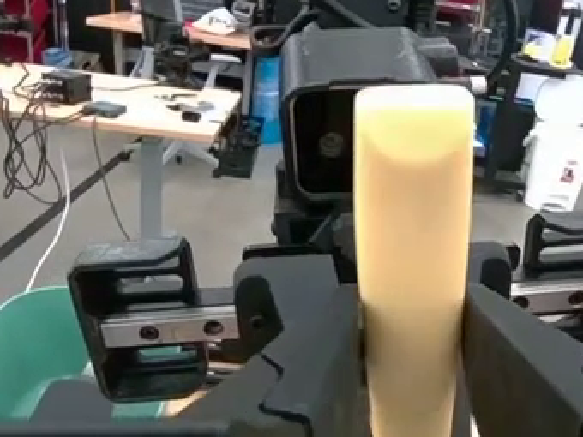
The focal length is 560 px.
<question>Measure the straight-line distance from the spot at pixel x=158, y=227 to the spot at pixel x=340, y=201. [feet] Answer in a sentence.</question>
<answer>distance from the spot at pixel x=158, y=227 to the spot at pixel x=340, y=201 is roughly 8.3ft</answer>
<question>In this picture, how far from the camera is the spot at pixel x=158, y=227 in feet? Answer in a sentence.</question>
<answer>The camera's distance to the spot at pixel x=158, y=227 comes out to 8.7ft.</answer>
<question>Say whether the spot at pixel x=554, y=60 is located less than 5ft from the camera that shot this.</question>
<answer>No</answer>
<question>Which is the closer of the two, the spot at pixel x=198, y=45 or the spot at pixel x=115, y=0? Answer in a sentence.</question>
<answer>The nearer to the camera, of the spot at pixel x=198, y=45 and the spot at pixel x=115, y=0, is the spot at pixel x=198, y=45.</answer>
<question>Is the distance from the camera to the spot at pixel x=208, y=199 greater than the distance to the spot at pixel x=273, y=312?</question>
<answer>Yes</answer>
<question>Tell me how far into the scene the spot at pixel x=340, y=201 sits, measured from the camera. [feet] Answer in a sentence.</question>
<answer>The range from the camera to the spot at pixel x=340, y=201 is 0.6ft.</answer>
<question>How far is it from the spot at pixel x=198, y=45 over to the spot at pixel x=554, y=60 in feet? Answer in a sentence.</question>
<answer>The direct distance between the spot at pixel x=198, y=45 and the spot at pixel x=554, y=60 works out to 7.8ft.</answer>
